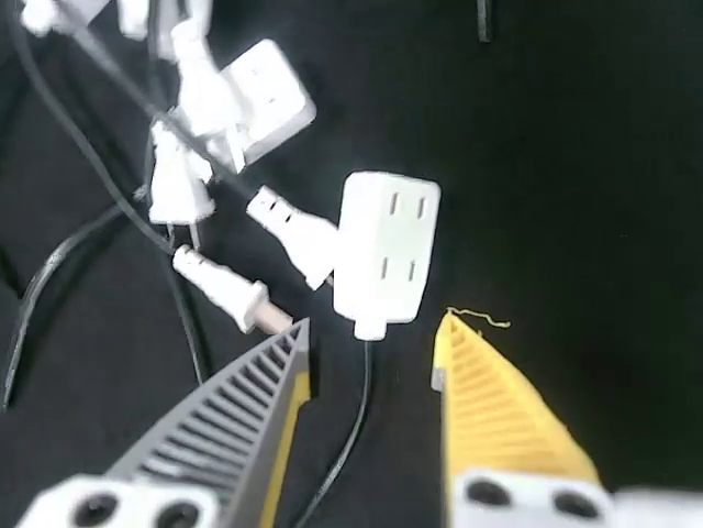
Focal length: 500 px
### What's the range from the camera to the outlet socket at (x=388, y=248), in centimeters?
around 16.7 centimeters

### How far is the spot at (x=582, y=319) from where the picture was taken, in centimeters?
around 18.4 centimeters

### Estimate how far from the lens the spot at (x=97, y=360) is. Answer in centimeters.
around 20.6 centimeters

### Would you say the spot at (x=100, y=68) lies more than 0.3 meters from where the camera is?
no

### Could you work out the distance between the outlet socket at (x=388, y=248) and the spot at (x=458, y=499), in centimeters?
around 10.2 centimeters

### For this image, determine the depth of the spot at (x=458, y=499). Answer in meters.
around 0.072 meters

